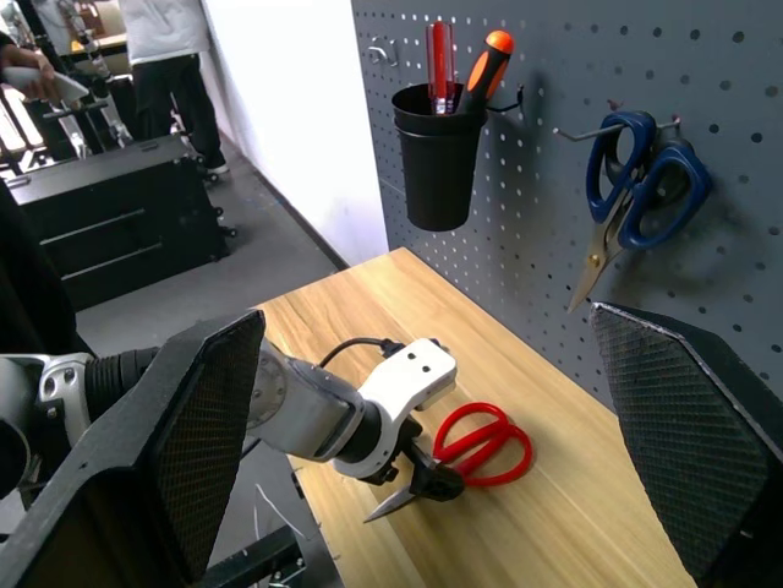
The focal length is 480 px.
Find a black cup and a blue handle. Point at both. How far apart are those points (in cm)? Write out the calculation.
Black cup: at (438, 143), depth ~ 40.7 cm
Blue handle: at (678, 156), depth ~ 28.9 cm
Gap across the image ~ 14.0 cm
Depth gap = 40.7 - 28.9 = 11.8 cm
Straight-line distance = sqrt(gap across the image**2 + depth gap**2) = sqrt(14.0**2 + 11.8**2) = 18.3 cm
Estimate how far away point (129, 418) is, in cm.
6.4
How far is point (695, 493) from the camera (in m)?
0.072
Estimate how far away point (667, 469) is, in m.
0.078
